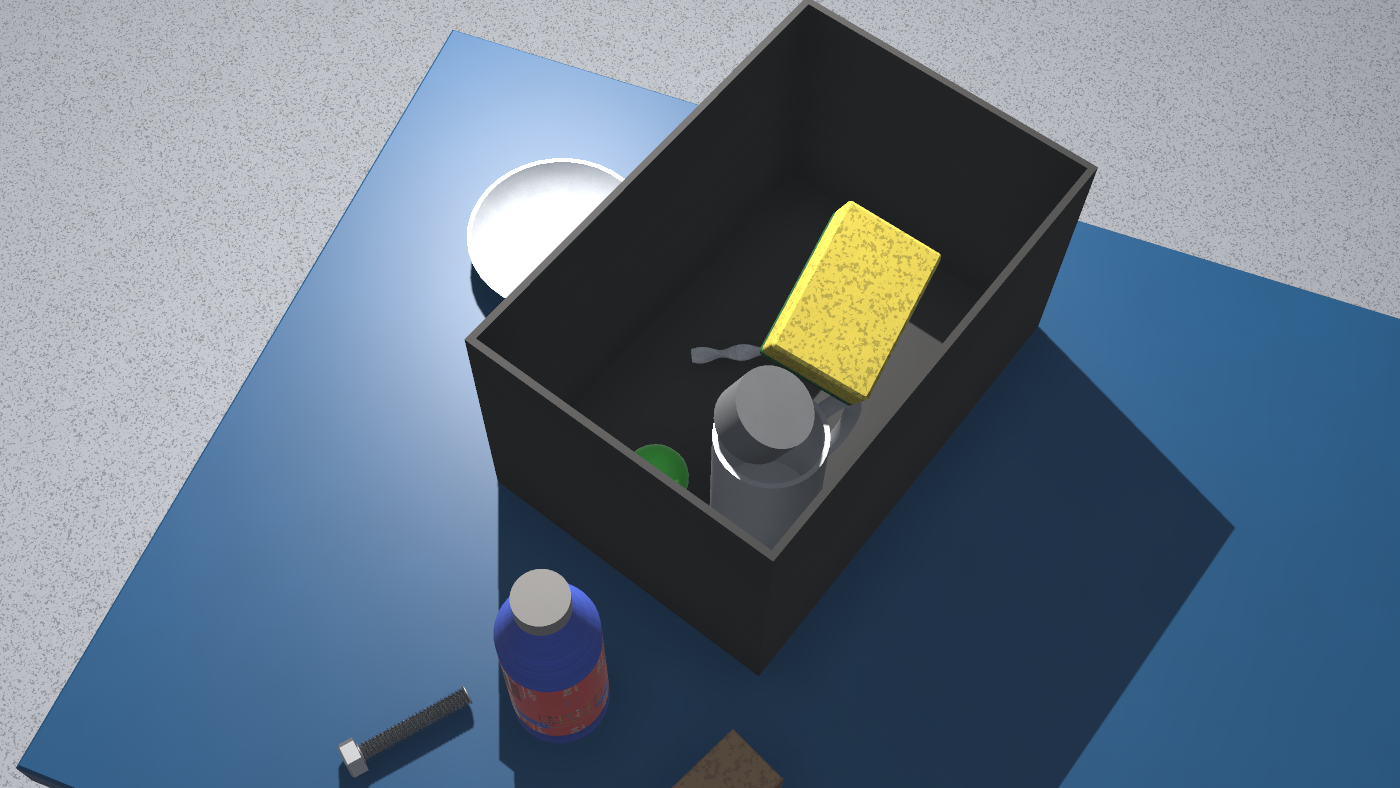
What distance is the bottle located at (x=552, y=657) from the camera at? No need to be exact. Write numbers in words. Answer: Thirty-one inches
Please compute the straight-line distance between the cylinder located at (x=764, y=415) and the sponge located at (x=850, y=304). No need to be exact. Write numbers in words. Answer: Three inches
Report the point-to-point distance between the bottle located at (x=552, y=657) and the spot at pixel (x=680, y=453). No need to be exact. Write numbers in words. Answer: Nine inches
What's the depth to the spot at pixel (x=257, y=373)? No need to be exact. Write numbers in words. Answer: Forty inches
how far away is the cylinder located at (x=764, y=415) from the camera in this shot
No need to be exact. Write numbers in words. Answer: Thirty-four inches
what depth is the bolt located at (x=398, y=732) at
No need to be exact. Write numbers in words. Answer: Thirty-five inches
